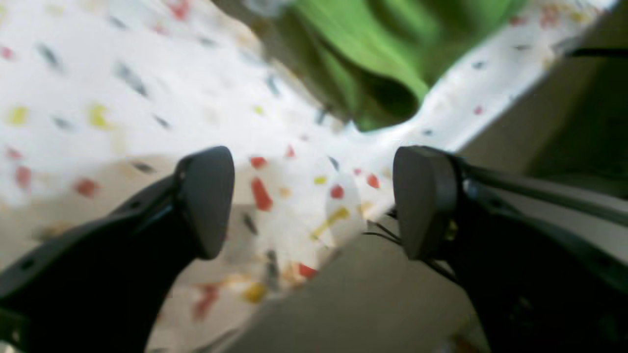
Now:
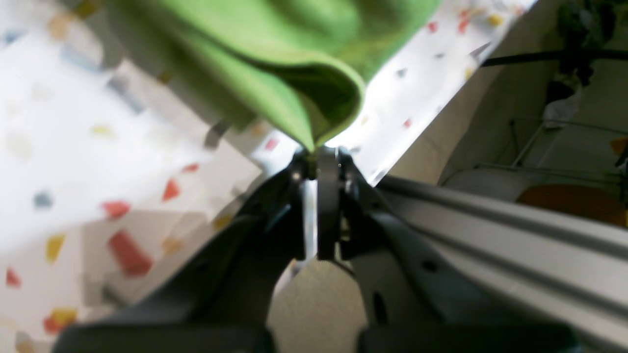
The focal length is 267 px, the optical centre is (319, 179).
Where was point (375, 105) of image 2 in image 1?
[449, 94]
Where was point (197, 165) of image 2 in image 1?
[306, 135]
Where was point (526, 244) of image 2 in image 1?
[588, 229]
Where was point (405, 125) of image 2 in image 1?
[476, 113]
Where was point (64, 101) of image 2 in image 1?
[233, 86]
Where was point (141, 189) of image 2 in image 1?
[270, 149]
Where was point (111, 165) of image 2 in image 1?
[254, 131]
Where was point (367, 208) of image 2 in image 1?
on the gripper
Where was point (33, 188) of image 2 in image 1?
[212, 141]
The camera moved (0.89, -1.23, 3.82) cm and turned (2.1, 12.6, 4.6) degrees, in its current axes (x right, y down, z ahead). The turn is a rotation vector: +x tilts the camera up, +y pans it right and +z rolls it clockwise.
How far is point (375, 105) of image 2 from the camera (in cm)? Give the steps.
In image 1: (449, 94)
Lens distortion: small
Corrected for the turn = (449, 94) rotated by (-2.1, -12.6, -4.6) degrees = (375, 103)
Shift in y = 103 - 105 = -2 px, too small to triangulate
Depth by eye: about 16.0 cm
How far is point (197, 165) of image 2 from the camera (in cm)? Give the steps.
In image 1: (306, 135)
Lens distortion: small
Corrected for the turn = (306, 135) rotated by (-2.1, -12.6, -4.6) degrees = (243, 147)
Shift in x = 243 - 197 = 46 px
Pixels from centre = 243 - 319 = -76 px
Depth = (focal length * move right - pixels from centre * move ahead) / shift = (267 * 0.89 - (-76) * 3.82) / 46 = (237.63 - (-290.32)) / 46 = 527.95 / 46 = 11.5 cm
